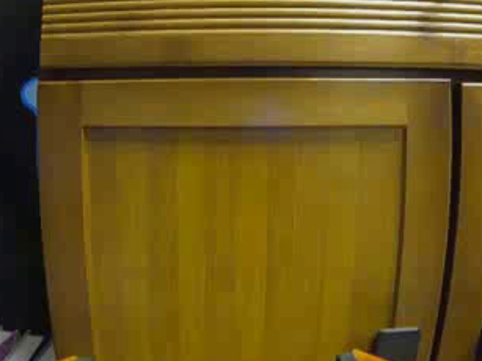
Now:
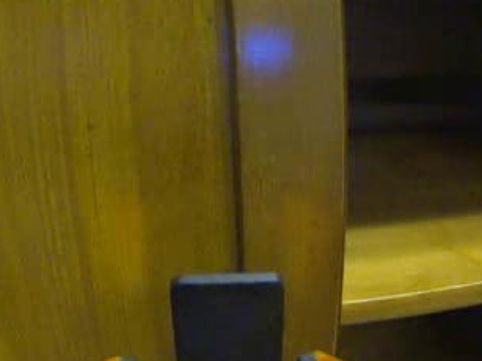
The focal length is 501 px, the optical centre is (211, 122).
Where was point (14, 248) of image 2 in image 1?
[278, 326]
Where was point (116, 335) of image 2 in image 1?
out of view
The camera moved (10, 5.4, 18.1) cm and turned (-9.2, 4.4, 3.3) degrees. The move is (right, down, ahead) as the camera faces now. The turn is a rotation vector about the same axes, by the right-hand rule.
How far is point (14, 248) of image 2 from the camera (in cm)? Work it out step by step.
Same point in image 1: (278, 326)
Lens distortion: too large to triangulate
Depth by eye ≈ 16.5 cm
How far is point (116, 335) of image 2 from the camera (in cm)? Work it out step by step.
Same point in image 1: out of view, so can't triangulate
Depth by eye ≈ 17.3 cm
